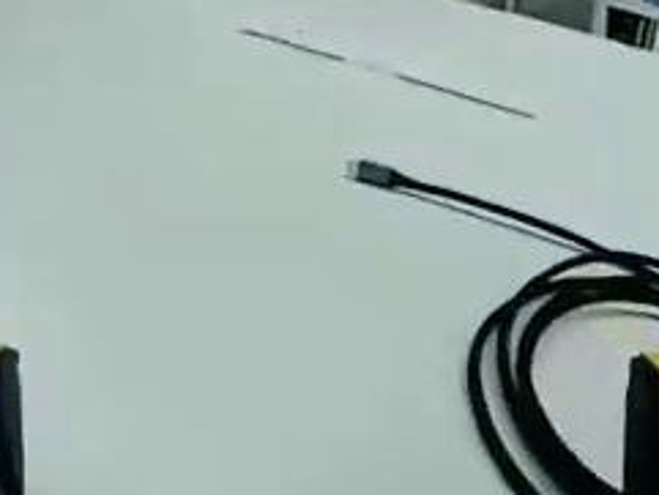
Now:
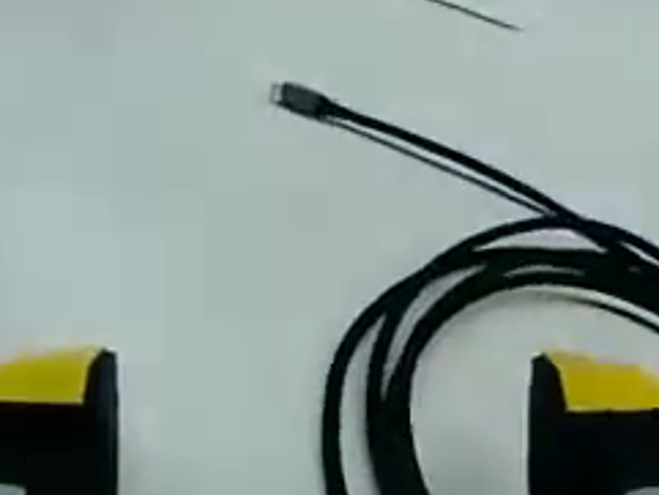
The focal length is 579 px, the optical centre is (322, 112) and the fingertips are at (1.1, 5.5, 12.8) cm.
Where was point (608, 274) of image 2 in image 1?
[641, 292]
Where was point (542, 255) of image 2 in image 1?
[593, 282]
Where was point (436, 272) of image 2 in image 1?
[523, 298]
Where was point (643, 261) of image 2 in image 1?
out of view
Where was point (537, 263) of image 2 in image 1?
[594, 287]
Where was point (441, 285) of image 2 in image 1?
[530, 308]
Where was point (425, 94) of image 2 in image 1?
[461, 165]
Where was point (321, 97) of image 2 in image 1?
[392, 171]
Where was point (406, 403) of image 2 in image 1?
[533, 394]
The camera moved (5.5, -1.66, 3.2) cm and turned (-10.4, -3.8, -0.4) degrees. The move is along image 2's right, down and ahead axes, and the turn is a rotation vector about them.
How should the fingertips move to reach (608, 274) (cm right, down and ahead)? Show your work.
Same point in image 1: (641, 292)
Lens distortion: too large to triangulate
Depth ≈ 17.9 cm
Right of the camera ≈ 10.0 cm
Down from the camera ≈ 5.7 cm
From the fingertips = (right, down, depth) − fingertips = (10.0, 5.7, 17.9) − (1.1, 5.5, 12.8) = (8.9, 0.2, 5.1) cm
If I closed now, would that point be between the fingertips? no
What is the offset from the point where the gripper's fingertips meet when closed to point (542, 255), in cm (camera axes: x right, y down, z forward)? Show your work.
Same point in image 1: (593, 282)
Lens distortion: too large to triangulate
Depth ≈ 18.5 cm
Right of the camera ≈ 7.6 cm
Down from the camera ≈ 4.9 cm
From the fingertips = (right, down, depth) − fingertips = (7.6, 4.9, 18.5) − (1.1, 5.5, 12.8) = (6.5, -0.6, 5.7) cm
If I closed now, would that point be between the fingertips? no
